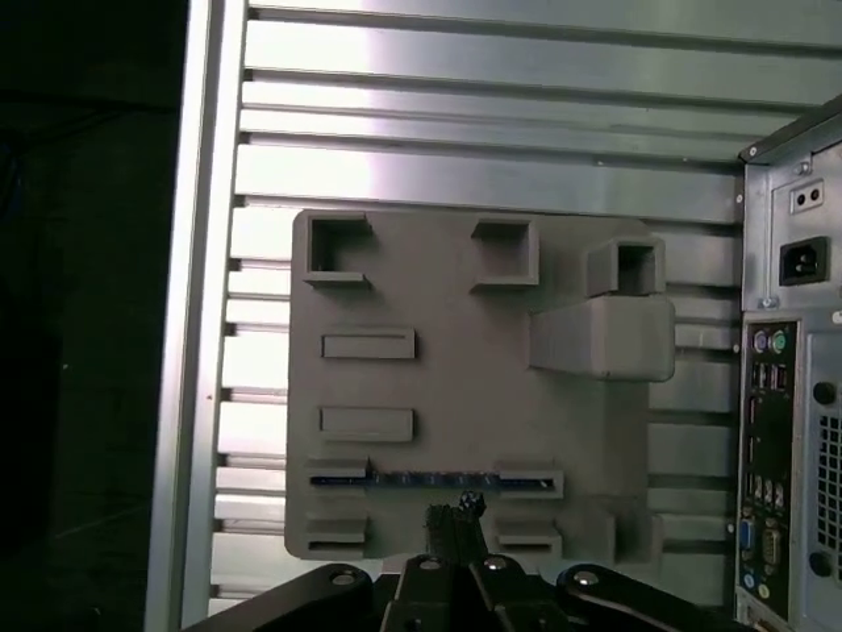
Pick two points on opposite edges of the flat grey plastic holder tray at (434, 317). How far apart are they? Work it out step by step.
Actual span ≈ 21.9 cm
Edges: (289, 382), (650, 389)
Apparent span = √((650 − 289)² + (389 − 382)²) = 361 px
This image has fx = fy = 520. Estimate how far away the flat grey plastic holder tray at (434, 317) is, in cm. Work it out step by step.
Depth = focal length × actual span ÷ apparent span = 520 × 21.9 ÷ 361 = 31.5 cm
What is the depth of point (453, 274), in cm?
31.3
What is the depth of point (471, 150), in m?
0.323
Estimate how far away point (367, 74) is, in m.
0.324
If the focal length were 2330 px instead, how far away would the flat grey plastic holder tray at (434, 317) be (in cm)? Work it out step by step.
Depth = focal length × actual span ÷ apparent span = 2330 × 21.9 ÷ 361 = 141.3 cm
